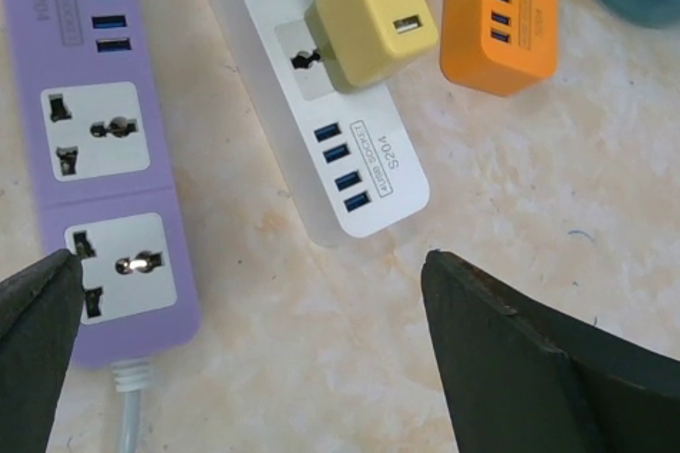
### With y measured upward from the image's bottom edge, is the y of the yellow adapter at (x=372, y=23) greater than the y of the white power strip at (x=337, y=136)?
Yes.

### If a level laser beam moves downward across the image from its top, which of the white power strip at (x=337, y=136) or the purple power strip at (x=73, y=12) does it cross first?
The purple power strip.

